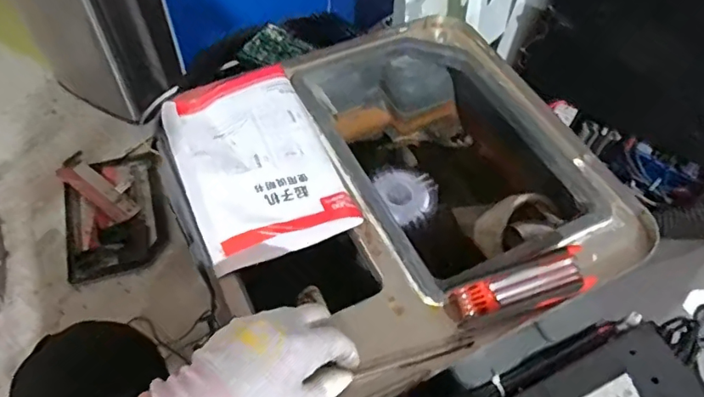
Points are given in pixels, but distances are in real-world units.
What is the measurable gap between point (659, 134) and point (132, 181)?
1.070 metres

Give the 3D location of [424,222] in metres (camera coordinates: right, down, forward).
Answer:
(0.077, 0.025, 0.558)

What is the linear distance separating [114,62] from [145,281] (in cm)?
53.7

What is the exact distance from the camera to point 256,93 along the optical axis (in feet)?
1.747

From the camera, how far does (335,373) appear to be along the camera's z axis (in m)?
0.371

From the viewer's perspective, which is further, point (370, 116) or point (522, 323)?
point (370, 116)

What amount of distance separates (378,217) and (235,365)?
0.210 metres

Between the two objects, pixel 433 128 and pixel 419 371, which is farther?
pixel 433 128

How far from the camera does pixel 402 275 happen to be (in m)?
0.455

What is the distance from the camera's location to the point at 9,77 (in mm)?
1344

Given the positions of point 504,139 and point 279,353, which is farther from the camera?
point 504,139

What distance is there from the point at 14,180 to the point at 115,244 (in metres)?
0.288

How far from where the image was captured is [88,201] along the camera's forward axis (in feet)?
3.791

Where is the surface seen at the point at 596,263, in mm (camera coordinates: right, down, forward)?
(218, 58, 467)

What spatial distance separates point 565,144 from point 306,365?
365mm

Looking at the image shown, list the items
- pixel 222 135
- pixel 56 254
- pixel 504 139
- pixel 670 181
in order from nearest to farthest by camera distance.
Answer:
pixel 222 135 < pixel 504 139 < pixel 670 181 < pixel 56 254

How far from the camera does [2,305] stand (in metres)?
1.026

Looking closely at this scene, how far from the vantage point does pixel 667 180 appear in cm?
98.9

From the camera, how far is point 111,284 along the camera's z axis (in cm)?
105.9

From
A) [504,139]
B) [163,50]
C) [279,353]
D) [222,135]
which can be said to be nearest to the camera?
[279,353]

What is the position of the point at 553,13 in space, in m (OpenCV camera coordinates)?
(0.368, -0.338, 0.968)

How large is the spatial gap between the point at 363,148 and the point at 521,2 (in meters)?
0.492

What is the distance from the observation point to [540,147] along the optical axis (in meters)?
0.549
